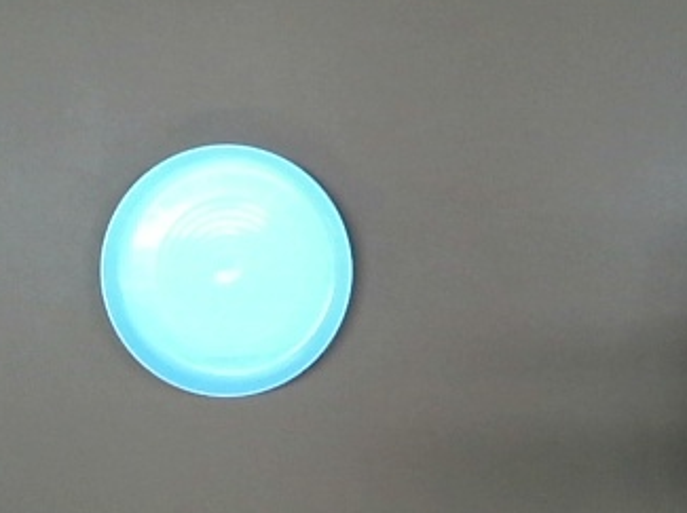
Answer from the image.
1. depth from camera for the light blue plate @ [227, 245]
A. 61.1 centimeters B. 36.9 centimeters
A
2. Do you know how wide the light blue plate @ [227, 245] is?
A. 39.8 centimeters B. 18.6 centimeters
B
